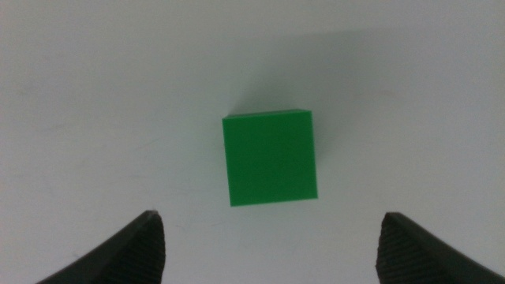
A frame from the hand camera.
For the green cube @ column 270, row 158, the width is 0.049 meters.
The depth at the green cube @ column 270, row 158 is 0.196 meters.
